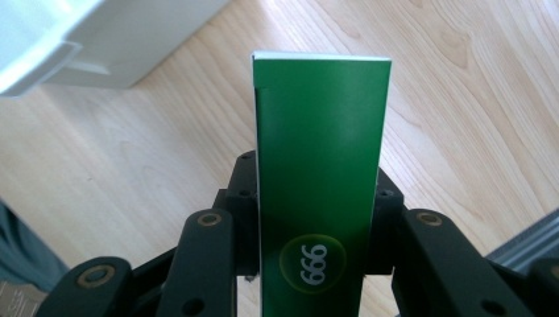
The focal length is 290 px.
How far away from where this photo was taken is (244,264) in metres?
0.09

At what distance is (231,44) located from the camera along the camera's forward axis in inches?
9.76

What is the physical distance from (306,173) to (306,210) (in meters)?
0.01

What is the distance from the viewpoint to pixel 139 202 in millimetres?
271

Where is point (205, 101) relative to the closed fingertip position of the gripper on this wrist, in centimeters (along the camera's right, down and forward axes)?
(-7.5, -5.8, 14.4)

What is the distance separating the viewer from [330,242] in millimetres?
77

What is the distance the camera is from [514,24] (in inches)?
9.77

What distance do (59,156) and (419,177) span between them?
33.6 cm

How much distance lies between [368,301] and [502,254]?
14.2 cm

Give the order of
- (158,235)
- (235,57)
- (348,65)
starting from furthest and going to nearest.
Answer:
(158,235)
(235,57)
(348,65)

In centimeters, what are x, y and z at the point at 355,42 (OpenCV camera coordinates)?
(6.7, -10.0, 24.9)

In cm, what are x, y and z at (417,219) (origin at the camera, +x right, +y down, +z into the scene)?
(3.6, 1.6, 7.5)

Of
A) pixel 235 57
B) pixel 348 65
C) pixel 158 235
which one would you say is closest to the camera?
pixel 348 65

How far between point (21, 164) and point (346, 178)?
0.32 m

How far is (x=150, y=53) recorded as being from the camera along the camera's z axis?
0.21m

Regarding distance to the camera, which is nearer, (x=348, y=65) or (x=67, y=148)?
(x=348, y=65)

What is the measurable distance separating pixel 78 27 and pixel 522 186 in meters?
0.37

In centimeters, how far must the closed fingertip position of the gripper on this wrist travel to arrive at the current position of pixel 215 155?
16.6

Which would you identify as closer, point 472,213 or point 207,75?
point 207,75

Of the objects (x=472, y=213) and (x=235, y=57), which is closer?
(x=235, y=57)

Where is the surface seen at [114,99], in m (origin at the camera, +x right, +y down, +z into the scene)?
(-0.147, -0.052, 0.255)

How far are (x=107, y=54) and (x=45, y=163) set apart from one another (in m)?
0.16

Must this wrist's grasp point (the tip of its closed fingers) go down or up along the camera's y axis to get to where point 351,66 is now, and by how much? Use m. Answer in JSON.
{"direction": "up", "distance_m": 0.026}

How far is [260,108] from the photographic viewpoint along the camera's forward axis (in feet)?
0.21

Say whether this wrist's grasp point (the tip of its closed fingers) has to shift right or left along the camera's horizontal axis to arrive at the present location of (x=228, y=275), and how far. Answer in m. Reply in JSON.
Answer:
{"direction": "left", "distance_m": 0.019}

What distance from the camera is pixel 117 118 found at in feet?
0.84

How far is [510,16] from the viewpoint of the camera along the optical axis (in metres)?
0.25
